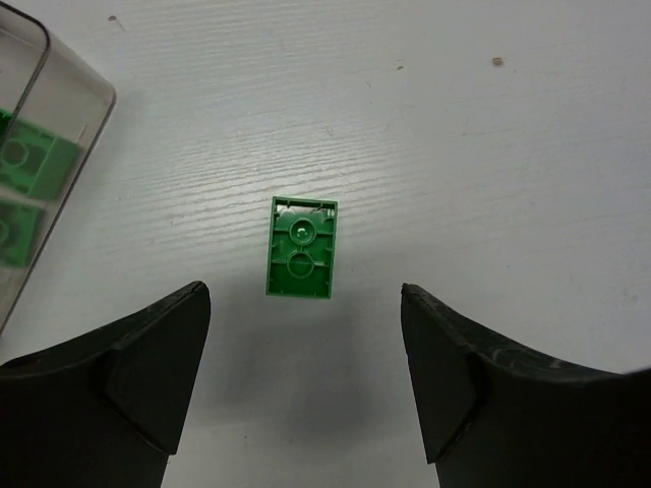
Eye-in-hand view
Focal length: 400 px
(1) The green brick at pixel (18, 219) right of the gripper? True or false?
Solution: False.
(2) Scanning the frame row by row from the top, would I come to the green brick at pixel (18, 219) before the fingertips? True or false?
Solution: True.
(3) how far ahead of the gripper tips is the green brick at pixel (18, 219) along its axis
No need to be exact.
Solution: It's 4 centimeters.
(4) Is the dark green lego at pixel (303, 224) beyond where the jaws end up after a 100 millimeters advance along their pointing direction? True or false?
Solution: False.
